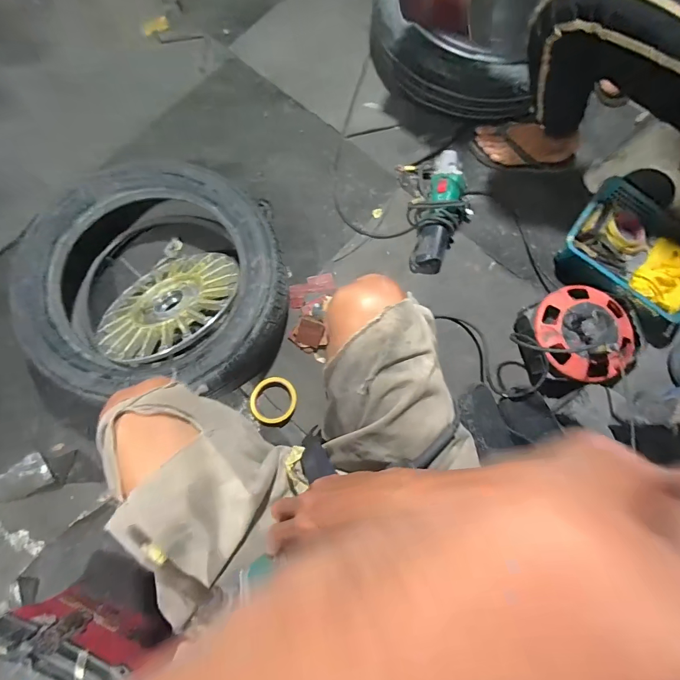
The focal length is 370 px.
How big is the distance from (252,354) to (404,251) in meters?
0.45

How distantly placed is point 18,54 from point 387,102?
108.1 cm

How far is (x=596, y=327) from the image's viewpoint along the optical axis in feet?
2.44

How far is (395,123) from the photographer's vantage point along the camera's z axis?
0.95 metres

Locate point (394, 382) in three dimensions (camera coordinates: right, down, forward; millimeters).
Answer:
(57, 45, 383)

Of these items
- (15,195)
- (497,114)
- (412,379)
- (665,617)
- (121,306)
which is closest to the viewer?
(412,379)

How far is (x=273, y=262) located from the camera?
2.350ft

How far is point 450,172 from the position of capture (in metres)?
0.84

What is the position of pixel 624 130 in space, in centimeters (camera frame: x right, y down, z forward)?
(74.7, -54.9, 96.2)

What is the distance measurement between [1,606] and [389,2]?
157.1cm

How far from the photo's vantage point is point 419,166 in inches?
36.12

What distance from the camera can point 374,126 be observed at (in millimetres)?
959

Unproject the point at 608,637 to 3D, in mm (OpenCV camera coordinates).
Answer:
(456, 505, 623)

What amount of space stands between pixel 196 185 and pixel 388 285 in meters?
0.54

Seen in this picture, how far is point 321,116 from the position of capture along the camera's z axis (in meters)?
0.96

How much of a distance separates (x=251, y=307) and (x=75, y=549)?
2.089 ft

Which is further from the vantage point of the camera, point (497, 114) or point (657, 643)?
point (497, 114)

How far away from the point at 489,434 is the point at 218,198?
742 millimetres

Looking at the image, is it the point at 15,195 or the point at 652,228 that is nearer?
the point at 652,228

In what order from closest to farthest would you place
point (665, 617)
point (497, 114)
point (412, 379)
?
point (412, 379) → point (665, 617) → point (497, 114)

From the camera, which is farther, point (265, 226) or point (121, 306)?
point (121, 306)

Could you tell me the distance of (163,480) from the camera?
385 mm

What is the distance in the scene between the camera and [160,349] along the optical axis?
26.02 inches
